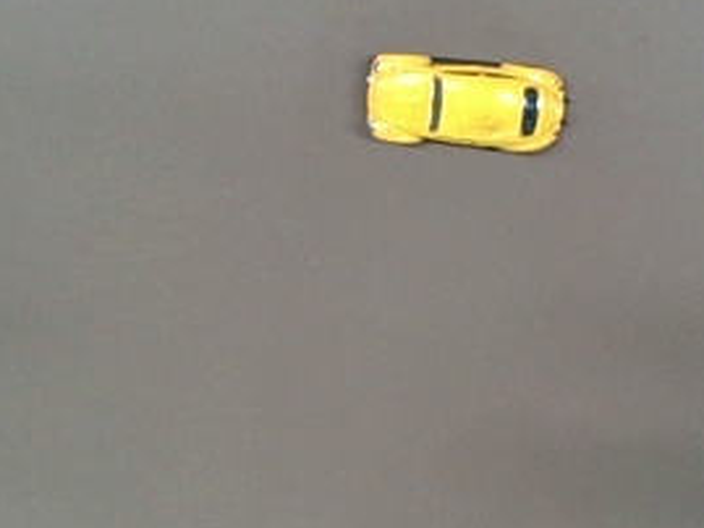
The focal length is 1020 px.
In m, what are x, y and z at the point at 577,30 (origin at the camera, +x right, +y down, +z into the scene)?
(0.123, -0.128, 0.545)

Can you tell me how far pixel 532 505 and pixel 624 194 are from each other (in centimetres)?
19.7

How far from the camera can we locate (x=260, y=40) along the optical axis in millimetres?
561

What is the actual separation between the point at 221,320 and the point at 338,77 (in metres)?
0.158

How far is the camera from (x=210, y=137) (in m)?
0.576

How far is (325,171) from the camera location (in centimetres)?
57.5

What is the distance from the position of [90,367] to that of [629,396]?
1.052 feet

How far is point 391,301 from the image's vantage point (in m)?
0.589

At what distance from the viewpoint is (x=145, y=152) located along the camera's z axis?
58.1 cm

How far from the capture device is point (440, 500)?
615 mm

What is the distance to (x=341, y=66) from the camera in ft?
1.841

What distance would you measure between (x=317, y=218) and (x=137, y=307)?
0.394 feet

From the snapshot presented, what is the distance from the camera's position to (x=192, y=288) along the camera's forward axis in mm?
598

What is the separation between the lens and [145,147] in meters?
0.581

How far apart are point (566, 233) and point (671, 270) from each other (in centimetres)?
6.4

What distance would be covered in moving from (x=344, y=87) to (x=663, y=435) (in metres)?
0.277

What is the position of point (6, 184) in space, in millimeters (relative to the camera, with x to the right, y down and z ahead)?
(-197, -46, 593)

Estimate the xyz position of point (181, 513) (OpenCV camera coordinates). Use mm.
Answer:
(-104, 154, 632)
